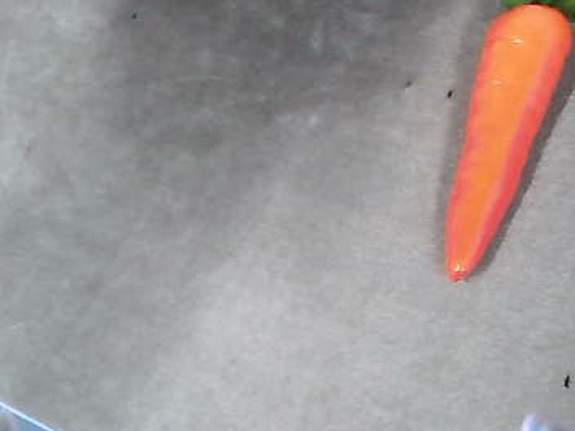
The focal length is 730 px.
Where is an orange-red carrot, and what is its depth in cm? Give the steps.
Pixel: (528, 36)
Endpoints: (446, 268), (541, 6)
Apparent size = sqrt((541 - 446)^2 + (268 - 6)^2) = 279 px
Real size: about 13.3 cm
Distance from the camera = focal length * real size / apparent size = 730 * 13.3 / 279 = 34.8 cm
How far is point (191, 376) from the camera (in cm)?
39.3
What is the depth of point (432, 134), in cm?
39.6
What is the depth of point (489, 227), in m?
0.354
